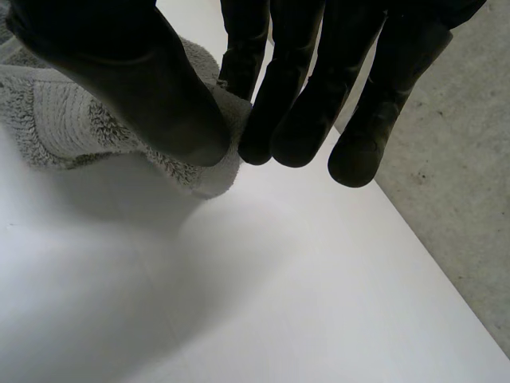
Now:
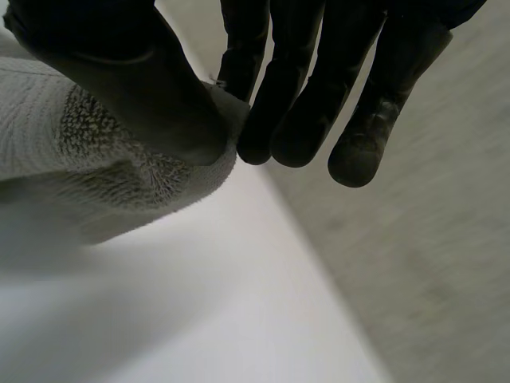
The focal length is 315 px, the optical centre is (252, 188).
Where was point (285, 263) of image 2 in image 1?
[375, 215]
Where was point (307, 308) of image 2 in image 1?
[400, 255]
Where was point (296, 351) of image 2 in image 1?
[396, 290]
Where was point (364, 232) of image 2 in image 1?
[454, 182]
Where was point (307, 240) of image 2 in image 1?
[392, 195]
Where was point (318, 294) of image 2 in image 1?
[409, 245]
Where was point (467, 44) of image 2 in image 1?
out of view
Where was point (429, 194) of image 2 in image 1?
out of view
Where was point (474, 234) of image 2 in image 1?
out of view
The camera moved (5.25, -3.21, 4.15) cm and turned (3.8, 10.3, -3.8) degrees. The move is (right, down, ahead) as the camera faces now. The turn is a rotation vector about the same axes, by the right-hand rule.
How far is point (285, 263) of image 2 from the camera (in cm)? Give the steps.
Match in image 1: (375, 215)
Lens distortion: small
With the camera's turn undone = (375, 215) rotated by (-3.8, -10.3, 3.8) degrees = (312, 240)
Disparity in x = 312 - 285 = 27 px
Pixels from centre = 312 - 252 = 60 px
Depth = (focal length * move right - pixels from centre * move ahead) / disparity = (315 * 5.25 - 60 * 4.15) / 27 = (1653.75 - 249) / 27 = 1404.75 / 27 = 52.0 cm
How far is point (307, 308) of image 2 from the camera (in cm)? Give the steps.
Match in image 1: (400, 255)
Lens distortion: small
With the camera's turn undone = (400, 255) rotated by (-3.8, -10.3, 3.8) degrees = (332, 280)
Disparity in y = 280 - 308 = -28 px
Pixels from centre = 280 - 188 = 92 px
Depth = (focal length * move down - pixels from centre * move ahead) / disparity = (315 * (-3.21) - 92 * 4.15) / (-28) = (-1011.15 - 381.8) / (-28) = -1392.95 / (-28) = 49.7 cm
